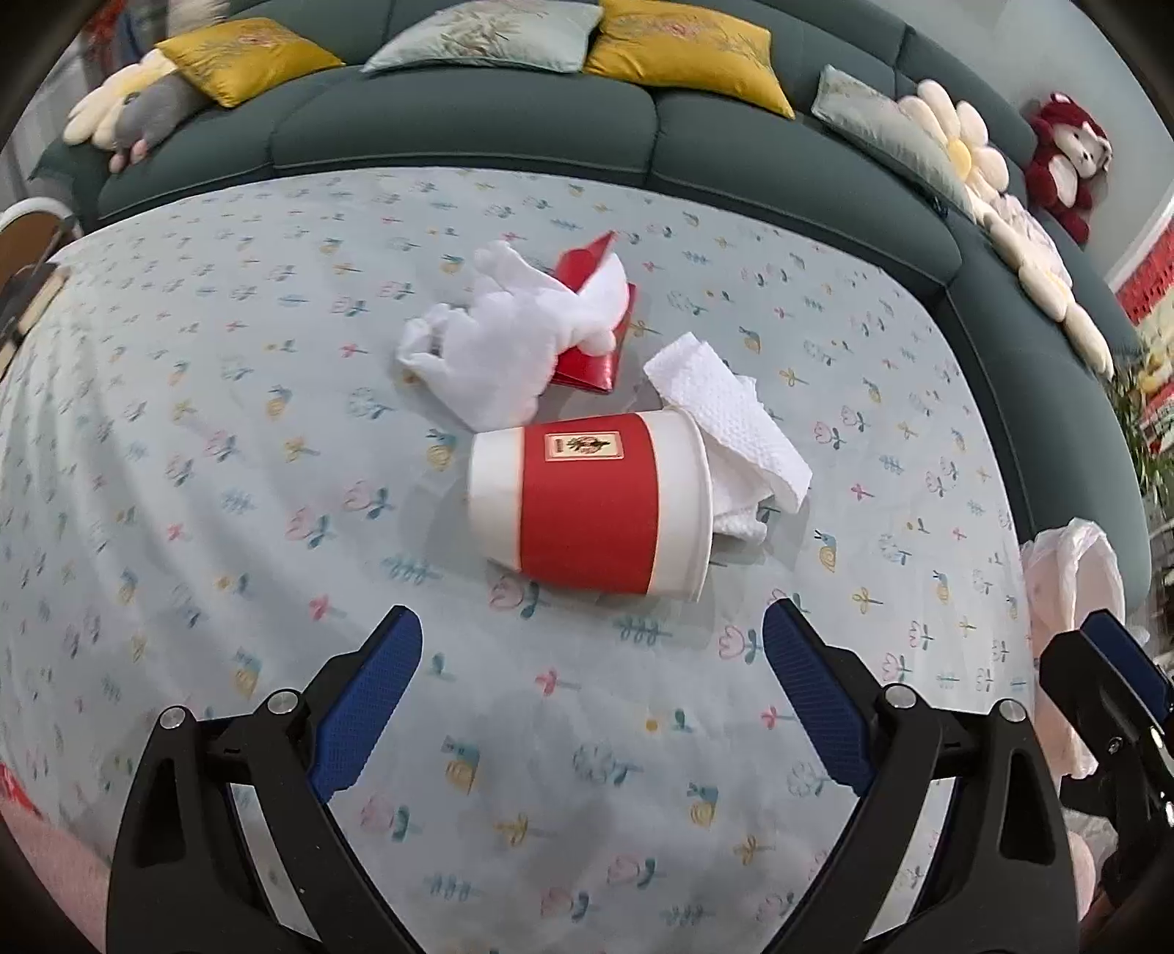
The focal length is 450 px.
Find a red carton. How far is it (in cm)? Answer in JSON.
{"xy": [596, 370], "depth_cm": 22.2}
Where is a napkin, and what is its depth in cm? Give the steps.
Pixel: (734, 434)
Edge pixels: (665, 346), (762, 500)
Size in the image = sqrt((762 - 665)^2 + (500 - 346)^2) = 182 px
Physical size: about 8.3 cm
Depth = focal length * physical size / size in the image = 450 * 8.3 / 182 = 20.5 cm
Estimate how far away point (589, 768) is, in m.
0.146
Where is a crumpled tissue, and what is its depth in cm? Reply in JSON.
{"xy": [500, 353], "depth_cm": 18.3}
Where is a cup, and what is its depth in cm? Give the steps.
Pixel: (595, 503)
Edge pixels: (468, 503), (712, 503)
Size in the image = 712 - 468 = 244 px
Physical size: about 8.6 cm
Depth = focal length * physical size / size in the image = 450 * 8.6 / 244 = 15.9 cm
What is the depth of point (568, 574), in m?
0.163
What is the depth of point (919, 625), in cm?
19.3
